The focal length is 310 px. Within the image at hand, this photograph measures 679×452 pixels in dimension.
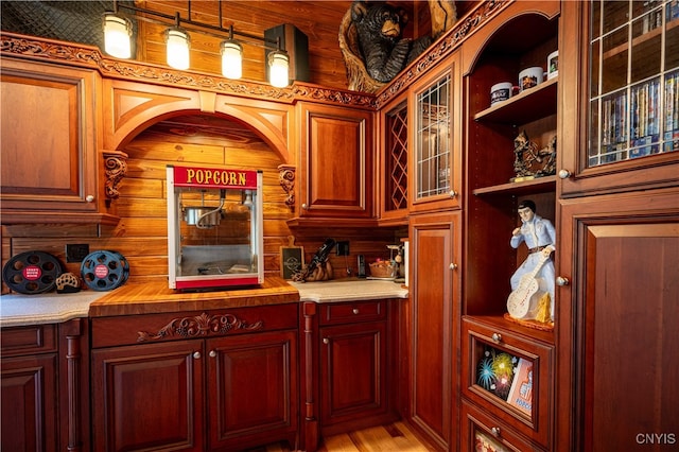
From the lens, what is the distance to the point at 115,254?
1873 mm

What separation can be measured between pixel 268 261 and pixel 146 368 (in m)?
0.96

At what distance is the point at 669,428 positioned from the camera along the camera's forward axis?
31.4 inches

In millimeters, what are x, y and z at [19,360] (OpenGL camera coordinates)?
(-1351, -567, -1304)

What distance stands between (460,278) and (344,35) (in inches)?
74.4

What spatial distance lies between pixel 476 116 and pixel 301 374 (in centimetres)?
160

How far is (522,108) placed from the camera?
133cm

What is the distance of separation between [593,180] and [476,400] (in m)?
1.01

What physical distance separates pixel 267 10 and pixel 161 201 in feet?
5.14

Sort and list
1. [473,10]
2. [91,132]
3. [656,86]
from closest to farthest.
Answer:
[656,86] → [473,10] → [91,132]

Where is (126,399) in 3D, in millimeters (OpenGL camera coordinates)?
(-999, -815, -1450)

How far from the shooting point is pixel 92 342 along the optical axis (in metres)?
1.40

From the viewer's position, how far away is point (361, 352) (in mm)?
1829

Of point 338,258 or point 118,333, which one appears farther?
point 338,258

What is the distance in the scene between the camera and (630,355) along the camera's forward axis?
0.87 metres

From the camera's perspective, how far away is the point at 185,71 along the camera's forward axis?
5.78 ft

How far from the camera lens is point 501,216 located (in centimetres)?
148

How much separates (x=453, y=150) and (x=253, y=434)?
1.78 m

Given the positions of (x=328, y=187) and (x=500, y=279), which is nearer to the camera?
(x=500, y=279)

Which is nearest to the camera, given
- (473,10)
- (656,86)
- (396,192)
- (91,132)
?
(656,86)

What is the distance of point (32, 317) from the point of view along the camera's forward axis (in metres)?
1.29

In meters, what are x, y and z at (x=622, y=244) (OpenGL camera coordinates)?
(0.81, -0.05, -0.89)
